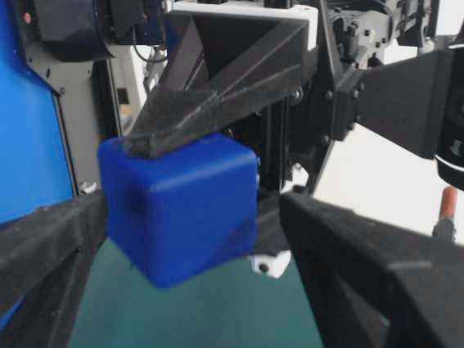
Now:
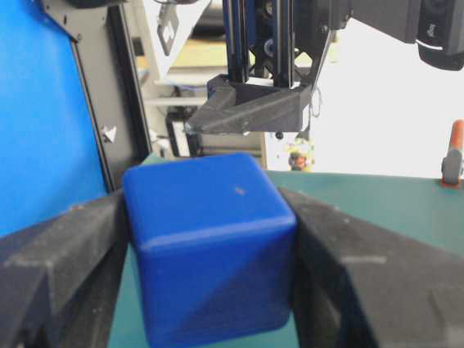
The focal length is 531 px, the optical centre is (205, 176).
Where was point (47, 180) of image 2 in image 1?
hidden
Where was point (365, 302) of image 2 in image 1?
on the gripper
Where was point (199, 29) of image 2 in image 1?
hidden
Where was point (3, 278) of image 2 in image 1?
on the gripper
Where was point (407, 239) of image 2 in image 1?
on the gripper
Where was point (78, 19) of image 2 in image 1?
[62, 72]
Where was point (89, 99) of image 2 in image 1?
[69, 153]
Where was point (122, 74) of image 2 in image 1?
[105, 127]
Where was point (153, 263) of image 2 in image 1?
moved
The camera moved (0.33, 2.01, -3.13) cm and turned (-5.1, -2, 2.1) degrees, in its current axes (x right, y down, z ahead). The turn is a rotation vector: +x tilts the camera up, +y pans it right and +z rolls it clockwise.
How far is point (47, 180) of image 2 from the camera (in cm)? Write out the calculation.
Same point in image 1: hidden, so can't triangulate
Depth ≈ 65.3 cm
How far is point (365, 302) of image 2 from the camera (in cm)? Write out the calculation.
Same point in image 1: it moves with the camera, so can't triangulate
Depth ≈ 8.3 cm
